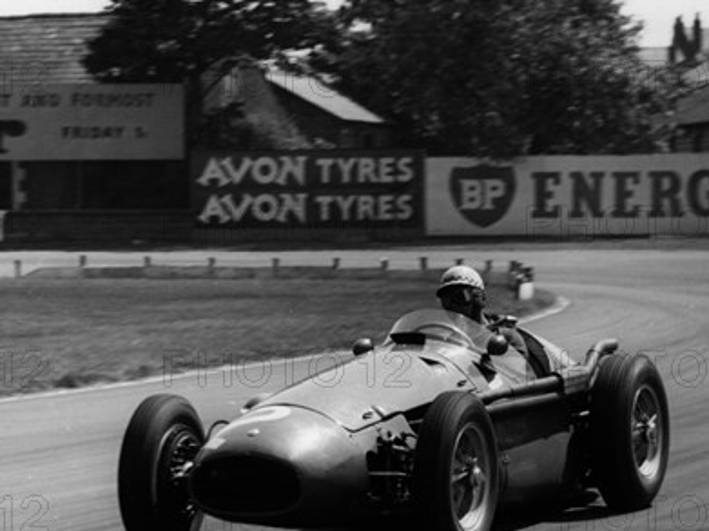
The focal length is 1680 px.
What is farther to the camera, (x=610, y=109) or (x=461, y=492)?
(x=610, y=109)

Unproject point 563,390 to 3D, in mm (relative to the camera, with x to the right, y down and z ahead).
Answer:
(1194, 716, 9612)

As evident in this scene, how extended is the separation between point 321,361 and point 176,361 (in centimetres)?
158

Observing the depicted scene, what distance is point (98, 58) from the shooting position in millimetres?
47606

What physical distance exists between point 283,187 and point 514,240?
19.8 feet

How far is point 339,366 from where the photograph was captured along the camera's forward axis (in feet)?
29.3

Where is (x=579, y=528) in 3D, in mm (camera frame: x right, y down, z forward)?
(1247, 1458, 9299)

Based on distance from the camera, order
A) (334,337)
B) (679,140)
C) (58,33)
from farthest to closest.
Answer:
(679,140)
(58,33)
(334,337)

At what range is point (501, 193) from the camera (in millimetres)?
41648

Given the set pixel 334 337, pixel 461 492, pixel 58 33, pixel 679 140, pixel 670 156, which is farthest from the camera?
pixel 679 140

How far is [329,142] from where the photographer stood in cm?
6164

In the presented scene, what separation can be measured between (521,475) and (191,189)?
35273 mm

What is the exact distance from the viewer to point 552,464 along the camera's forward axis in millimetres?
9388

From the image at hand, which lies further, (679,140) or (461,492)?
(679,140)

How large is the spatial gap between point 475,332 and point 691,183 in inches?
1296

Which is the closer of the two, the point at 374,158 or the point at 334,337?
the point at 334,337

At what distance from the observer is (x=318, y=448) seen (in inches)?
310

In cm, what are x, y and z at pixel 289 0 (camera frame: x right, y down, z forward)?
(-183, -743, 4720)

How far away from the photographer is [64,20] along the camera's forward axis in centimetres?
5086

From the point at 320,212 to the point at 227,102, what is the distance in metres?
8.39

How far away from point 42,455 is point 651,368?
182 inches

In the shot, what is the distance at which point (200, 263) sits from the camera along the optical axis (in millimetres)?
36040

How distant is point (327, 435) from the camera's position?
26.1ft
